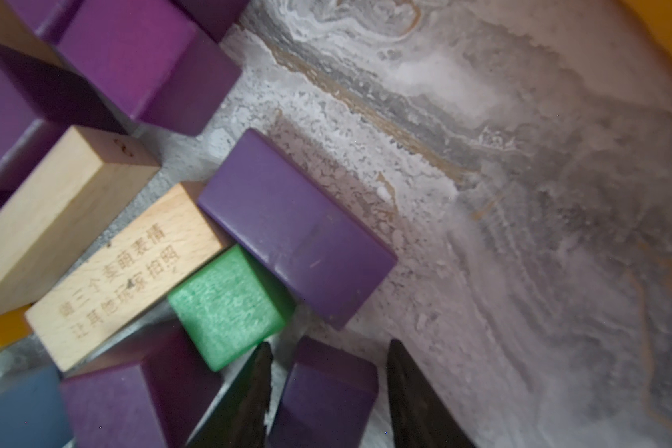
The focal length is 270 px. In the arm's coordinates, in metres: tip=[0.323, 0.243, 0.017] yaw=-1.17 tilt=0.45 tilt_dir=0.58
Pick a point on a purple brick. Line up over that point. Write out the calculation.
Purple brick: at (325, 395)
Going straight down, the gripper lands at: (326, 357)
Offset right in the picture ≈ 0.001 m
Offset up in the picture ≈ -0.004 m
Picture right, in the arm's axes = (cos(yaw), sin(yaw)) = (cos(-1.17), sin(-1.17)) = (0.390, -0.921)
Picture up, in the arm's axes = (-sin(yaw), cos(yaw)) = (0.921, 0.390)
Move = offset right × picture right + offset up × picture up = 0.001 × (0.390, -0.921) + (-0.004) × (0.921, 0.390) = (-0.003, -0.002) m
New position = tip + move = (0.323, 0.243) + (-0.003, -0.002) = (0.320, 0.241) m
Length of the move = √((-0.003)² + (-0.002)²) = 0.004 m
Lined up to begin with (within 0.02 m)? 0.004 < 0.02, so yes
